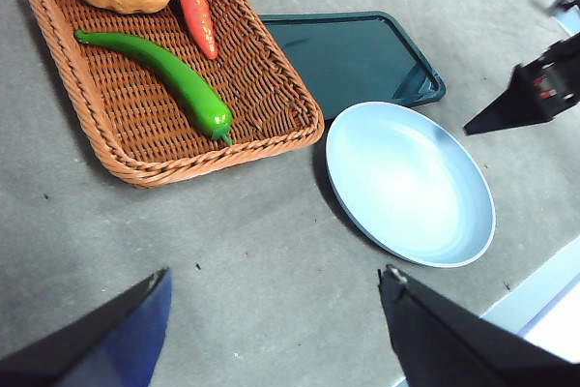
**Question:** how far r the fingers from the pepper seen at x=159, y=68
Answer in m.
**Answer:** Around 0.306 m, I'd say.

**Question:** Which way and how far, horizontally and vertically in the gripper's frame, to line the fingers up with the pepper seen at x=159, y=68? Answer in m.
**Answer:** Shift 0.104 m left and 0.038 m up.

